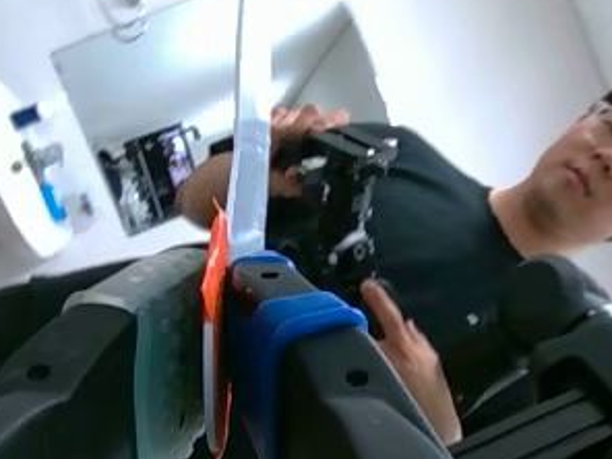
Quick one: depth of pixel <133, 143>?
Around 2.65 m

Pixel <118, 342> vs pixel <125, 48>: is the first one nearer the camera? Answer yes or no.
Yes

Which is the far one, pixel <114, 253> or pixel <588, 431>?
Pixel <114, 253>

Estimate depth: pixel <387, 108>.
Around 2.43 m

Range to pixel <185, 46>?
Around 2.59 m

